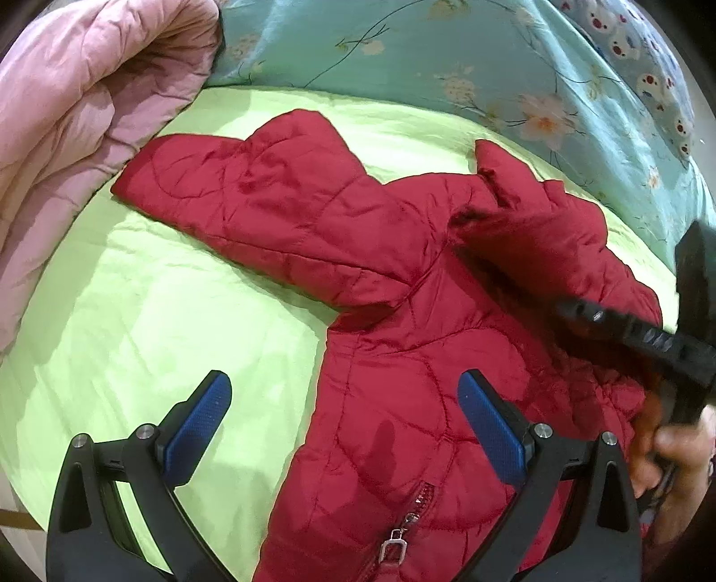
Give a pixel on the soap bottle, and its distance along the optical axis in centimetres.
soap bottle not visible
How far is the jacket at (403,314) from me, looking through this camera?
approx. 19.2 cm
